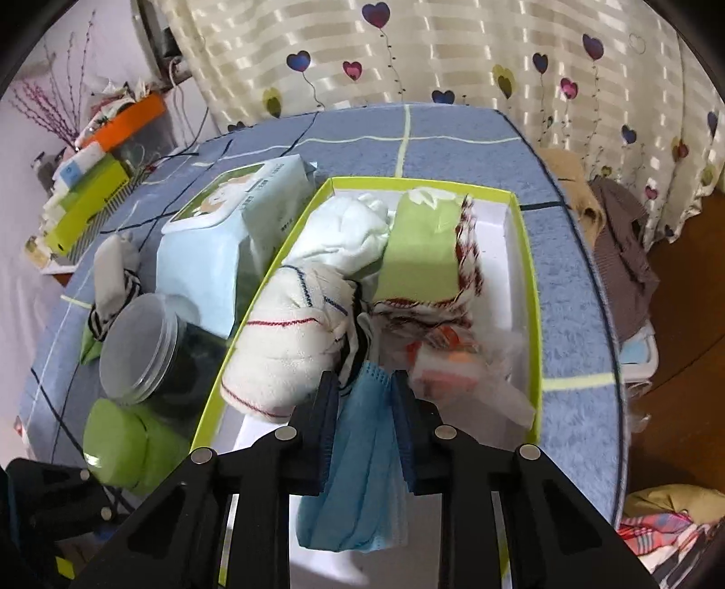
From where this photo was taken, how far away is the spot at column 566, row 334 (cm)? ~14.0 cm
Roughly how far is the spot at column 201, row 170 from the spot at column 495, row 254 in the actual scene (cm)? ~47.4 cm
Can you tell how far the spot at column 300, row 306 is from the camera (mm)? ~116 mm
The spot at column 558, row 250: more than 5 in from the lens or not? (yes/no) yes
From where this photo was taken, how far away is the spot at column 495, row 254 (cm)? ~18.8 cm
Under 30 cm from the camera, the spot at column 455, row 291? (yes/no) yes
